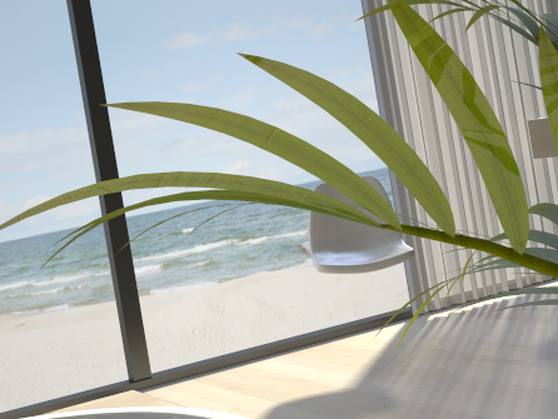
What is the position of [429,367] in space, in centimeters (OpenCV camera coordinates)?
(52, 55, 394)

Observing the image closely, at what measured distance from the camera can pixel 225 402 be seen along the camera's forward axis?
388 cm

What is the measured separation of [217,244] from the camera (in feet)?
49.6

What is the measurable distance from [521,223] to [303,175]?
585 inches

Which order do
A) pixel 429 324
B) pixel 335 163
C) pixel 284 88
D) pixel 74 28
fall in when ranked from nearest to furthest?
pixel 335 163
pixel 74 28
pixel 429 324
pixel 284 88

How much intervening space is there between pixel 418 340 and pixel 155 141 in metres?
10.8

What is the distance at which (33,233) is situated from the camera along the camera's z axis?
14.4m

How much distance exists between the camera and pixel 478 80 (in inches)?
199

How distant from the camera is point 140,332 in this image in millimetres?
4311

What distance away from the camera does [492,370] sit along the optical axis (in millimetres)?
3745

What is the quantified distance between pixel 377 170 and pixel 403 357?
11466 millimetres

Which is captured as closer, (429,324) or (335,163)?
(335,163)

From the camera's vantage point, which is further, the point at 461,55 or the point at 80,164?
the point at 80,164

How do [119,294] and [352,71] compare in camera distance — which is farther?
[352,71]

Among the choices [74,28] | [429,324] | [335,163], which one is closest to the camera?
[335,163]

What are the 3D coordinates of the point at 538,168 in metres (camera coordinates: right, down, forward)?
(1.20, -0.19, 5.21)

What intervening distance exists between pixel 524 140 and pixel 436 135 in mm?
519

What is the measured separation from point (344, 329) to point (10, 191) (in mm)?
10276

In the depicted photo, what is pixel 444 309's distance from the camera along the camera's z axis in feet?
16.5

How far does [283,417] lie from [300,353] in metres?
0.99

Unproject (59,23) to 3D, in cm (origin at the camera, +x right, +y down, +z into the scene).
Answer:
(-292, -248, 1449)

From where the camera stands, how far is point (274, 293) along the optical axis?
15.3m

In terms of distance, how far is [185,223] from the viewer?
1502 centimetres
